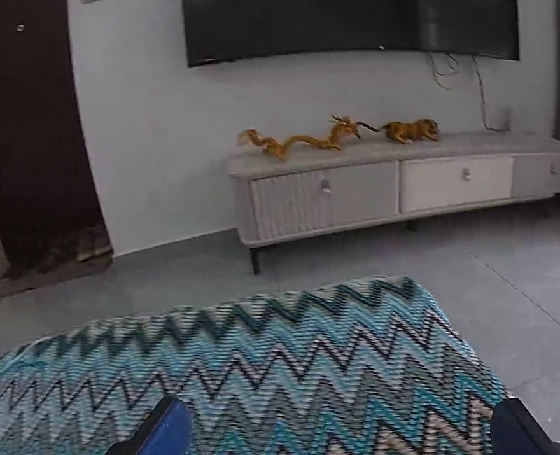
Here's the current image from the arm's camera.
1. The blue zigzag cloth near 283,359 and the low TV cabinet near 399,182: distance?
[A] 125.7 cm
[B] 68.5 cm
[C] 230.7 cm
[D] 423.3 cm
A
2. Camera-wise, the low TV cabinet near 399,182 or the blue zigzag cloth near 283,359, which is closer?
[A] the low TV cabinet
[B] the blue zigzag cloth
B
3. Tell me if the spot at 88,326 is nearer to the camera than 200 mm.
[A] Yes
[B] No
B
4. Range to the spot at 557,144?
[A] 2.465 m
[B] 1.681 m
B
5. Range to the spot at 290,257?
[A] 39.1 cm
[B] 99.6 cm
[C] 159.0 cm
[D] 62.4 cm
C
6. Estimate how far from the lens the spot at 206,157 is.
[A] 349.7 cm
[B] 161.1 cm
B
